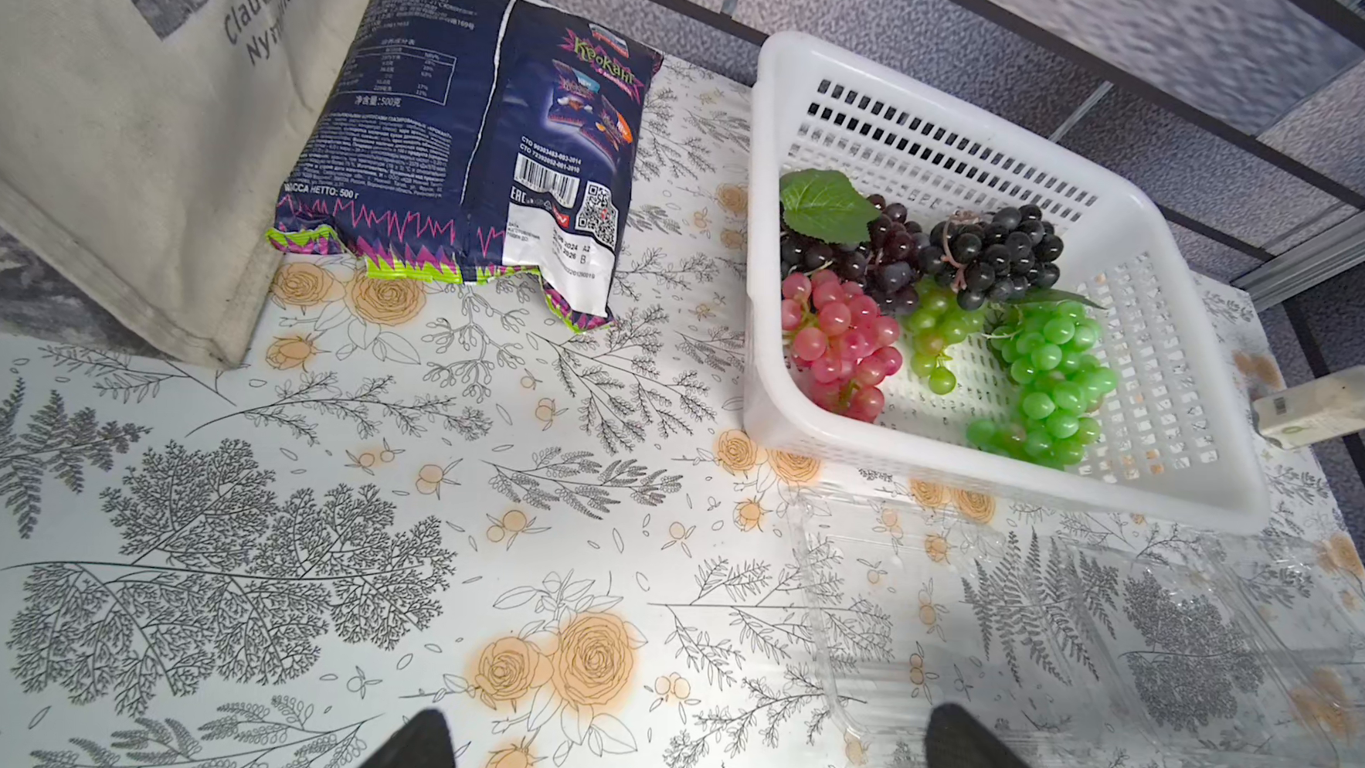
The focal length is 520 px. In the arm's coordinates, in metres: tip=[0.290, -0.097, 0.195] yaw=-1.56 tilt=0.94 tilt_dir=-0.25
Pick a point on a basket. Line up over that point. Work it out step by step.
Basket: pixel (918, 148)
Going straight down, the gripper lands at: (556, 704)
Error right in the picture ≈ 0.215 m
Error up in the picture ≈ 0.341 m
Picture right, in the arm's axes = (cos(yaw), sin(yaw)) = (cos(-1.56), sin(-1.56)) = (0.011, -1.000)
Picture up, in the arm's axes = (-sin(yaw), cos(yaw)) = (1.000, 0.011)
Move = error right × picture right + error up × picture up = 0.215 × (0.011, -1.000) + 0.341 × (1.000, 0.011) = (0.343, -0.211) m
Target = tip + move = (0.290, -0.097) + (0.343, -0.211) = (0.633, -0.308) m
Distance to move = √(0.343² + (-0.211)²) = 0.403 m
Lined up before the move (within 0.02 m)? 0.403 ≥ 0.02, so no
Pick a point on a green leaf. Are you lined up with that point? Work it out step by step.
Green leaf: pixel (826, 209)
Going straight down, the gripper lands at: (556, 704)
Error right in the picture ≈ 0.142 m
Error up in the picture ≈ 0.279 m
Picture right, in the arm's axes = (cos(yaw), sin(yaw)) = (cos(-1.56), sin(-1.56)) = (0.011, -1.000)
Picture up, in the arm's axes = (-sin(yaw), cos(yaw)) = (1.000, 0.011)
Move = error right × picture right + error up × picture up = 0.142 × (0.011, -1.000) + 0.279 × (1.000, 0.011) = (0.281, -0.139) m
Target = tip + move = (0.290, -0.097) + (0.281, -0.139) = (0.571, -0.236) m
Distance to move = √(0.281² + (-0.139)²) = 0.313 m
Lined up (within 0.02 m)? 0.313 ≥ 0.02, so no
